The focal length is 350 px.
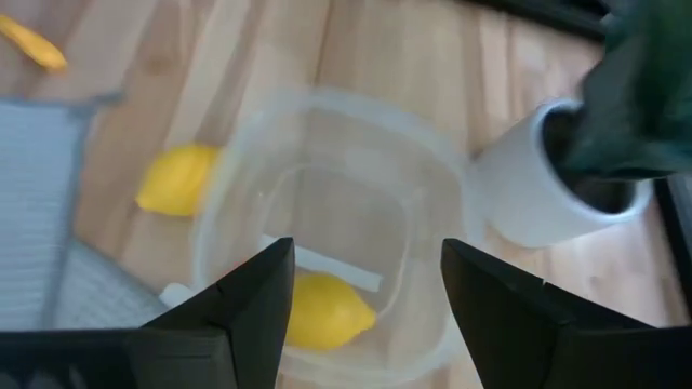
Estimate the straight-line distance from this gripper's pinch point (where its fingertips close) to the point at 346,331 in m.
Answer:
0.098

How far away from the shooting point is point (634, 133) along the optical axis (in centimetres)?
17.7

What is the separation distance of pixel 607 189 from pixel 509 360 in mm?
224

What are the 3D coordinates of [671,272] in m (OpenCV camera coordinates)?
(0.297, 0.072, 0.316)

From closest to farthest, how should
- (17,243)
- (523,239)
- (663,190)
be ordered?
(17,243)
(523,239)
(663,190)

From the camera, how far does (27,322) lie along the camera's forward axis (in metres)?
0.185

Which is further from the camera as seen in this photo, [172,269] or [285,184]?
[285,184]

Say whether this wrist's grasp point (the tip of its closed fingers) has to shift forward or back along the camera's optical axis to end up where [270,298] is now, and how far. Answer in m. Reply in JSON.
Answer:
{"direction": "back", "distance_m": 0.033}

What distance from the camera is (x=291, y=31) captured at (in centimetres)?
31.1

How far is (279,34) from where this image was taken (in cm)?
30.6

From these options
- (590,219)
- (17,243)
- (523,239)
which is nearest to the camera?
(17,243)

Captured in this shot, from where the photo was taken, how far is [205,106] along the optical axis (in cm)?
26.3

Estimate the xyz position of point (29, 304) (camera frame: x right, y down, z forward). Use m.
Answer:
(-0.170, 0.060, 0.188)

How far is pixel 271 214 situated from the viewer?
243 mm

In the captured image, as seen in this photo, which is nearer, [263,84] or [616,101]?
[616,101]

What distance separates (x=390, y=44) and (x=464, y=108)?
9.3 cm

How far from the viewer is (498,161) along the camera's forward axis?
26.8 centimetres

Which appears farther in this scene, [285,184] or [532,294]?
[285,184]

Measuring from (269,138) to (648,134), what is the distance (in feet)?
0.701

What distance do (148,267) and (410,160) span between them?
19.1 cm

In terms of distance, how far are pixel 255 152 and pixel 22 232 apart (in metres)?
0.139

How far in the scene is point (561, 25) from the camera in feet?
1.314

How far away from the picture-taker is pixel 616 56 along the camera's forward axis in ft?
0.554

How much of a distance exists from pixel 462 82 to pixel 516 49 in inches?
3.80

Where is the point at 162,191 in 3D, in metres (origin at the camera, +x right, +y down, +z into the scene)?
(-0.104, -0.001, 0.201)

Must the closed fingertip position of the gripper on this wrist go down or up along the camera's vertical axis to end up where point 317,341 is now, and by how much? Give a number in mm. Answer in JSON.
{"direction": "down", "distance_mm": 60}

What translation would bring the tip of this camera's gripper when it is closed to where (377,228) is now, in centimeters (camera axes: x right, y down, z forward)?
(1.4, 0.7, 15.0)
